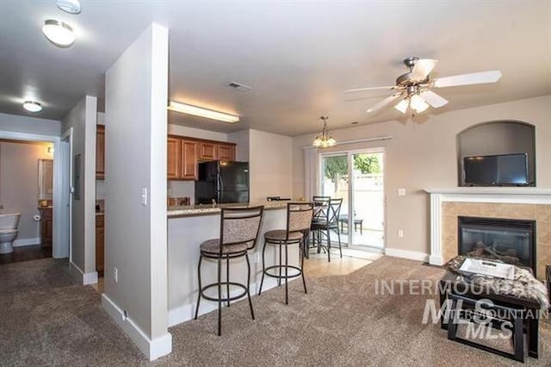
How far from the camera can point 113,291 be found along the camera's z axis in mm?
2693

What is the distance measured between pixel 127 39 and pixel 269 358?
2.64 m

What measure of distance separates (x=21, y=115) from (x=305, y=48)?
459 cm

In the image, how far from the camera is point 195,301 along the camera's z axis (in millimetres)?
2725

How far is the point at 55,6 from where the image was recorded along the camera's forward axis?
180 centimetres

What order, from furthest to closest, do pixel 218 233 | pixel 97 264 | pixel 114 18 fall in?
pixel 97 264 > pixel 218 233 > pixel 114 18

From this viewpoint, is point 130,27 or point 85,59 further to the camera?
point 85,59

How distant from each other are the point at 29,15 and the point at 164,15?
2.92 feet

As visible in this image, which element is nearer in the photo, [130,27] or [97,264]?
[130,27]

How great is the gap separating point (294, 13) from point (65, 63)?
2.19 metres

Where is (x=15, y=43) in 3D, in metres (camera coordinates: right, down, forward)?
(-2.06, -1.11, 2.24)

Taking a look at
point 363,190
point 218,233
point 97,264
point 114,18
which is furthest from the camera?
point 363,190

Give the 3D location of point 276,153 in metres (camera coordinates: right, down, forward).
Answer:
(0.03, -0.66, 6.31)

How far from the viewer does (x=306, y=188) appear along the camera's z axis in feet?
20.9

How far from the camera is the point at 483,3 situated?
1821 mm

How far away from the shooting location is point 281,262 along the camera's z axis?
3404 mm

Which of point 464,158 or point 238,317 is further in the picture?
point 464,158

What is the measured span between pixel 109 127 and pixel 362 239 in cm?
489

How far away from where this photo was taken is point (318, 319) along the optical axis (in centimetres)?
263

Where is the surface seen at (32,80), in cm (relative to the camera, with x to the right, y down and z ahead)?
(-258, -109, 300)

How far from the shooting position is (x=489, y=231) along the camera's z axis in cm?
414

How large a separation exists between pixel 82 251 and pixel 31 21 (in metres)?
2.78

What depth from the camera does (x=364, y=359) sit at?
204 centimetres
